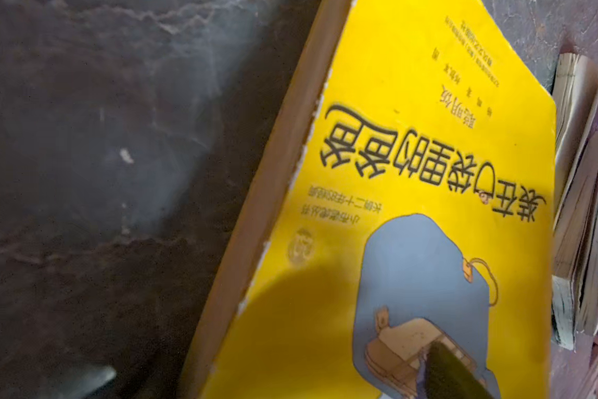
Image vertical correction to aim the fingers at the yellow book @ <390, 250> = up
lateral correction for the yellow book @ <390, 250> = right
forward gap from the gripper tips along the gripper's pointing direction to the yellow book @ <390, 250> = 32 mm
